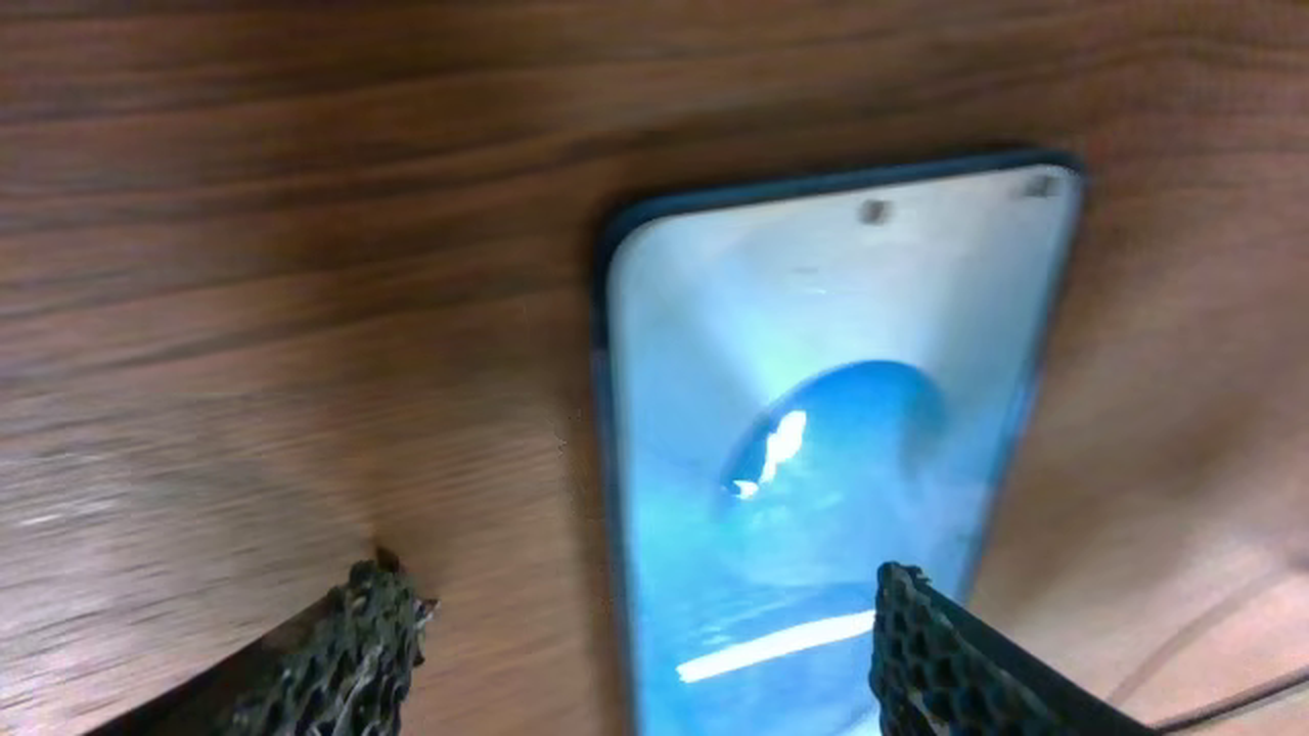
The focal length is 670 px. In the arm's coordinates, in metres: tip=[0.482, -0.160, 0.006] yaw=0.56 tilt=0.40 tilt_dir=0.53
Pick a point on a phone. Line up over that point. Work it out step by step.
Phone: pixel (825, 303)
Spot straight below the gripper: (624, 558)
Error right in the picture ≈ 0.027 m
Error up in the picture ≈ 0.041 m
Picture right, in the arm's axes = (cos(yaw), sin(yaw)) = (cos(0.56), sin(0.56)) = (0.847, 0.531)
Picture up, in the arm's axes = (-sin(yaw), cos(yaw)) = (-0.531, 0.847)
Move = error right × picture right + error up × picture up = 0.027 × (0.847, 0.531) + 0.041 × (-0.531, 0.847) = (0.001, 0.049) m
Goal = tip + move = (0.482, -0.160) + (0.001, 0.049) = (0.483, -0.111) m
Length of the move = √(0.001² + 0.049²) = 0.049 m
Lined up to begin with (within 0.02 m)? 0.049 ≥ 0.02, so no
